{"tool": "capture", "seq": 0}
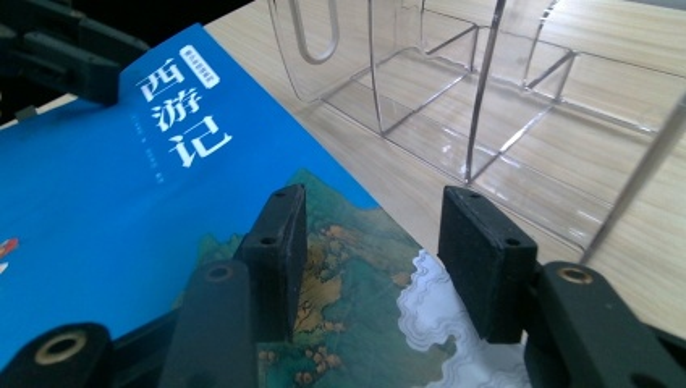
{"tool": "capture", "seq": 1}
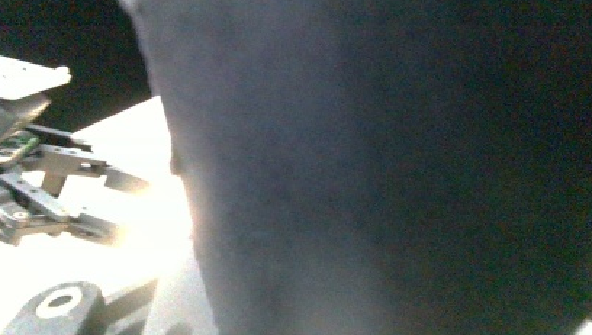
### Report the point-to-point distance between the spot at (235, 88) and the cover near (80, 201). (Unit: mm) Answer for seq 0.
84 mm

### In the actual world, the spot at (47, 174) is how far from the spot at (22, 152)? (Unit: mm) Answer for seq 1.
42 mm

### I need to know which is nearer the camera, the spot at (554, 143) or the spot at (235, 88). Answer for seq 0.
The spot at (235, 88)

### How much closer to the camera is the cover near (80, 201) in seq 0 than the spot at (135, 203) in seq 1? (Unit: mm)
188 mm

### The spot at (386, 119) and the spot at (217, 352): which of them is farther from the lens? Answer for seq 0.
The spot at (386, 119)

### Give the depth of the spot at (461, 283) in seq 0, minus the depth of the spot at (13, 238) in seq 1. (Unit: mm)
-108 mm

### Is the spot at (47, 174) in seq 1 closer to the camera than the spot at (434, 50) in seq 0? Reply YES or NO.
YES

